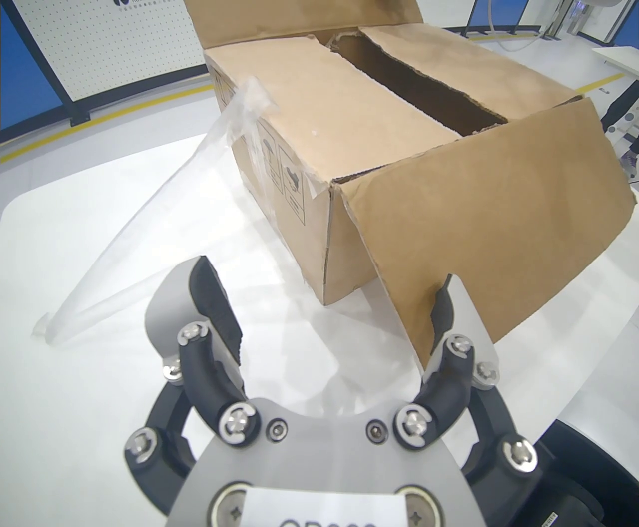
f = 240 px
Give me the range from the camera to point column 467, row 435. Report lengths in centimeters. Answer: 19.7 centimeters or so.
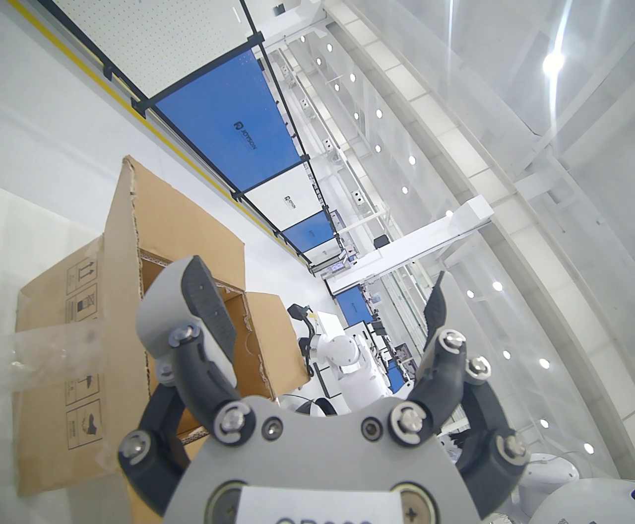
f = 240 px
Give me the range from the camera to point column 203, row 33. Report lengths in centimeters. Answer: 157.6 centimeters or so.
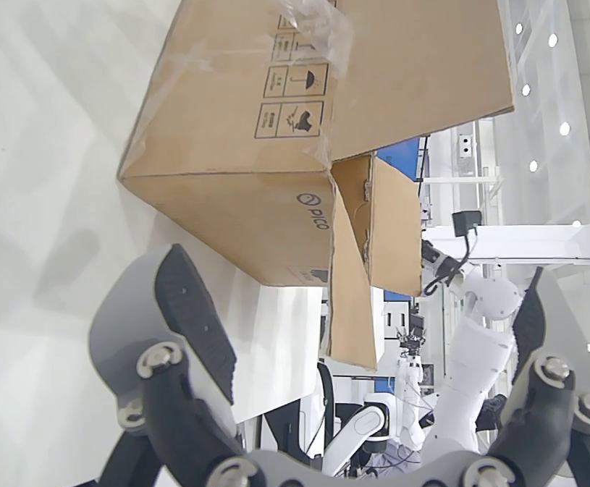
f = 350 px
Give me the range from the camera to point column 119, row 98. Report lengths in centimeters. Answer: 29.1 centimeters or so.
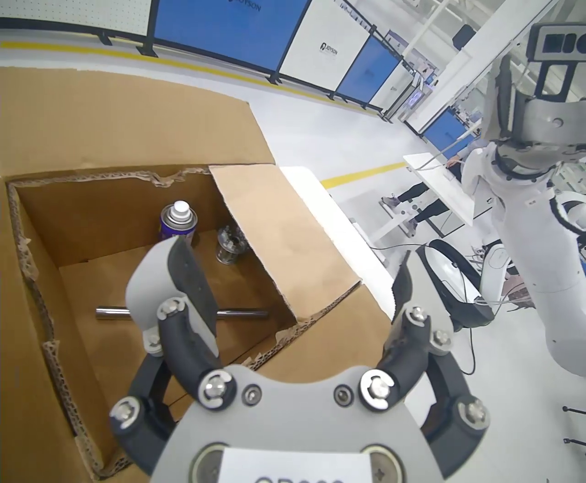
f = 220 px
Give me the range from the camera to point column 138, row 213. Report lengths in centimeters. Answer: 27.0 centimeters or so.
